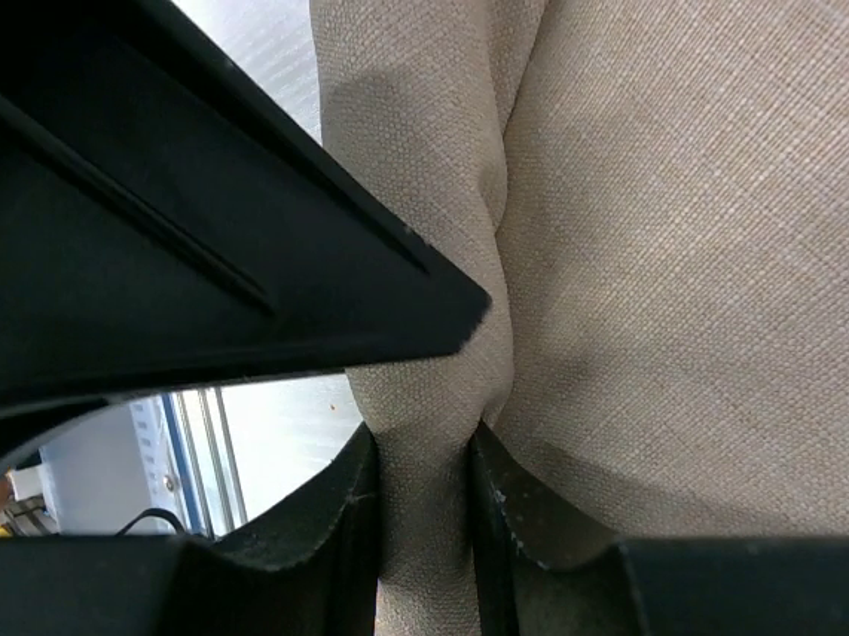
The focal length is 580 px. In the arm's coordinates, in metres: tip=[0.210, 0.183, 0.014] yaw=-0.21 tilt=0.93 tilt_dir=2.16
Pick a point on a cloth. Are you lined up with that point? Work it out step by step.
Cloth: at (668, 182)
Spot straight below the gripper: (454, 426)
Offset right in the picture: about 0.053 m
Offset up in the picture: about 0.062 m
Picture right, in the arm's axes = (cos(yaw), sin(yaw)) = (cos(-0.21), sin(-0.21)) = (0.978, -0.208)
Picture up, in the arm's axes = (-sin(yaw), cos(yaw)) = (0.208, 0.978)
Move = offset right * picture right + offset up * picture up = 0.053 * (0.978, -0.208) + 0.062 * (0.208, 0.978) = (0.065, 0.050) m
New position = tip + move = (0.210, 0.183) + (0.065, 0.050) = (0.275, 0.233) m
Distance to move = sqrt(0.065^2 + 0.050^2) = 0.082 m
Lined up (within 0.02 m)? 0.082 >= 0.02, so no
